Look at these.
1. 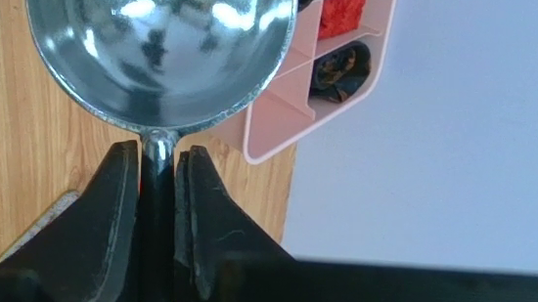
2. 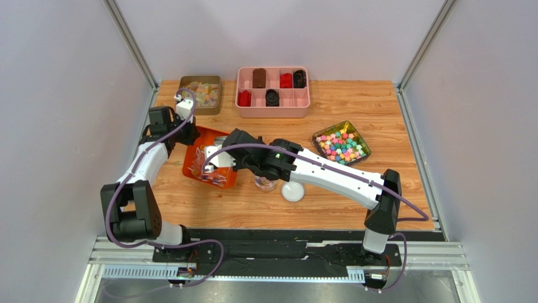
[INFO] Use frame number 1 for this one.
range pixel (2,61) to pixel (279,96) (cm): 30
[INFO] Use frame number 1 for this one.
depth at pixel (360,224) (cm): 79
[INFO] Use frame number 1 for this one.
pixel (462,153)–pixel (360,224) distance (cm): 16
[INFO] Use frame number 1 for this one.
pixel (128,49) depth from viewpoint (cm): 12
